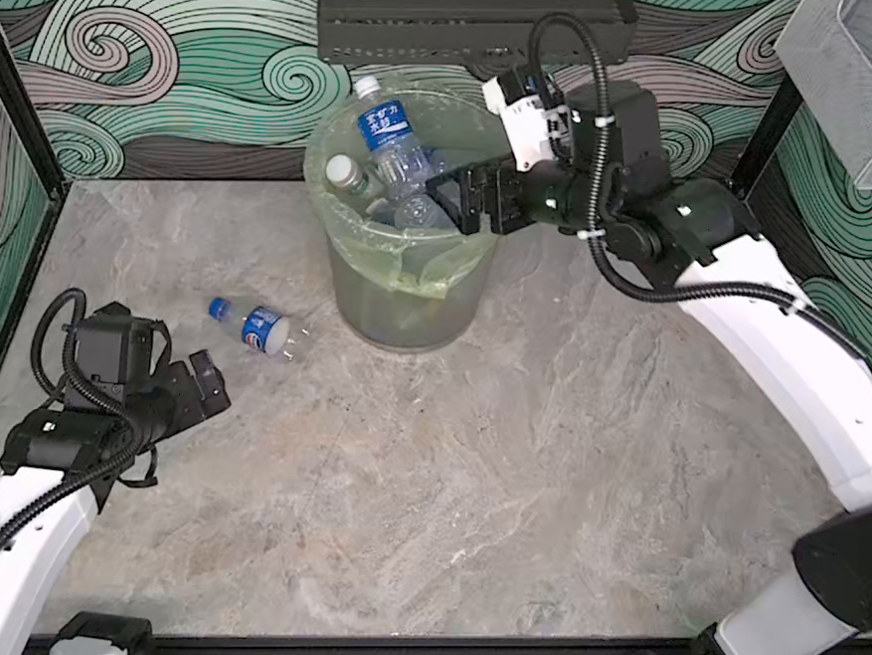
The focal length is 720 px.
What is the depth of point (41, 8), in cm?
102.8
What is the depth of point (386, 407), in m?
0.968
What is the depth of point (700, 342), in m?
1.031
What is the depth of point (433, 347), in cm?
102.5
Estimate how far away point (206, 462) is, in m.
0.920
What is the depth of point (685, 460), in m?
0.920
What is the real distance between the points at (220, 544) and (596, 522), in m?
0.450
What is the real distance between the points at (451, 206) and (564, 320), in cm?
44.3
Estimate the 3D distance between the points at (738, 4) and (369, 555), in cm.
89.2
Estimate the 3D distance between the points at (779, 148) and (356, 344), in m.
0.758
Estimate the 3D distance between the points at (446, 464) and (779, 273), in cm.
52.1
